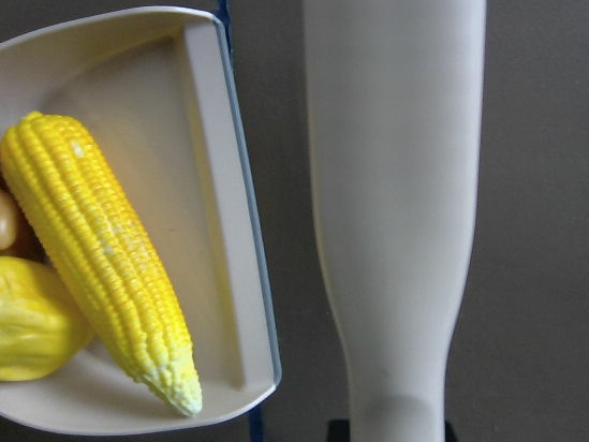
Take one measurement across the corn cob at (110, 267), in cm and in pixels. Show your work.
Real size: about 20.2 cm
Edge pixels: (25, 117), (194, 414)
Apparent size = sqrt((194 - 25)^2 + (414 - 117)^2) = 342 px
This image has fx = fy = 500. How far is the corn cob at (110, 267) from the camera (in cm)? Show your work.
Distance = focal length * real size / apparent size = 500 * 20.2 / 342 = 29.5 cm
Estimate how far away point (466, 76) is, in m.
0.113
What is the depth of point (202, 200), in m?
0.322
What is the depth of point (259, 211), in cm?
32.7
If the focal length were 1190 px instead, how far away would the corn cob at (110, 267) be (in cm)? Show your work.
Distance = focal length * real size / apparent size = 1190 * 20.2 / 342 = 70.3 cm
